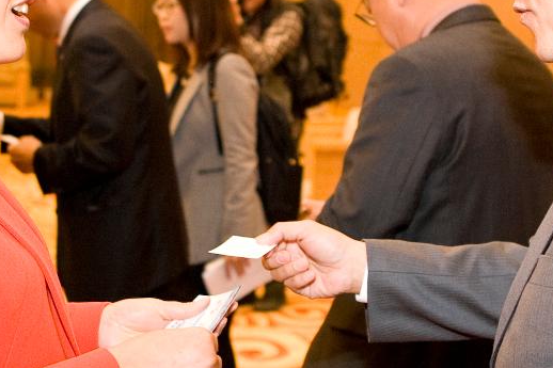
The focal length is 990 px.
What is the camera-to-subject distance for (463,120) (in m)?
2.09

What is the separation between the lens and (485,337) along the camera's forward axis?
1654mm

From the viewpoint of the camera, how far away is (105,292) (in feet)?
9.76

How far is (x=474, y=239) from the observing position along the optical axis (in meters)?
2.14

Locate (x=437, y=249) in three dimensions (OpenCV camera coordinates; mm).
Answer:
(273, 110, 1702)

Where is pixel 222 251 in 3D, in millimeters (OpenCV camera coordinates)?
(-90, 112, 1666)

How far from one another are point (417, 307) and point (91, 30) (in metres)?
1.62

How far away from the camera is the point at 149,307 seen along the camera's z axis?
1553mm

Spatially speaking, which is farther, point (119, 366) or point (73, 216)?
point (73, 216)

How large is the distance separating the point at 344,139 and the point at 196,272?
10.0 ft

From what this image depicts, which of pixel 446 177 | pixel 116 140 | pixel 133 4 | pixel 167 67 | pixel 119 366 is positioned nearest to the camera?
pixel 119 366

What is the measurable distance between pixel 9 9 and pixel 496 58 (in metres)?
1.21

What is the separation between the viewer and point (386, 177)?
208 centimetres

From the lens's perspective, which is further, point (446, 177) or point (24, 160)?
point (24, 160)

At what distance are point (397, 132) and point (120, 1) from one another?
12.1 metres

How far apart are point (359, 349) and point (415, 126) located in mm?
495

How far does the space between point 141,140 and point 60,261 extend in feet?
1.55

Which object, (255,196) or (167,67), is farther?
(167,67)

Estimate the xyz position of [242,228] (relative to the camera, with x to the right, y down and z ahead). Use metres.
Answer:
(-0.12, 0.15, 3.47)

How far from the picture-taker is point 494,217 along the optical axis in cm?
215

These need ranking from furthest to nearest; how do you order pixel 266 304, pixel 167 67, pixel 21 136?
1. pixel 167 67
2. pixel 266 304
3. pixel 21 136

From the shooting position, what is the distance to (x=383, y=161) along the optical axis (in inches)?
82.2

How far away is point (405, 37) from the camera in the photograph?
240cm
